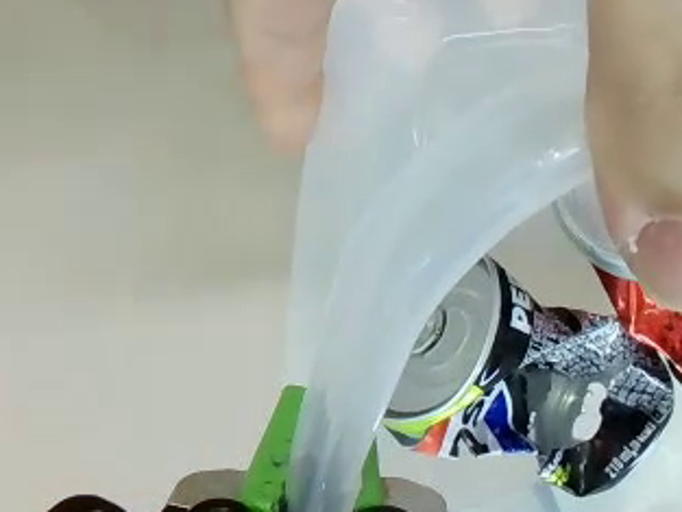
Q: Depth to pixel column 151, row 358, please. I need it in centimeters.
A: about 38.4 cm
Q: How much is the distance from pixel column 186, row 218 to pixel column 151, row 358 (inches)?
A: about 3.2 in
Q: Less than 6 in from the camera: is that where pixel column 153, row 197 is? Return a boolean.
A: false
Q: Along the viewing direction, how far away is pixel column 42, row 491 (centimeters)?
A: about 40.2 cm
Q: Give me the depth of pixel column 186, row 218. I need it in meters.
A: about 0.349 m
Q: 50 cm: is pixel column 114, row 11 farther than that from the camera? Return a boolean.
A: false
